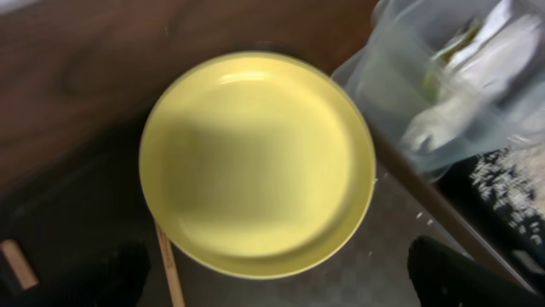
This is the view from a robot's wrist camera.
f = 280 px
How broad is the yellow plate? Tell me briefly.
Roughly 184 mm.
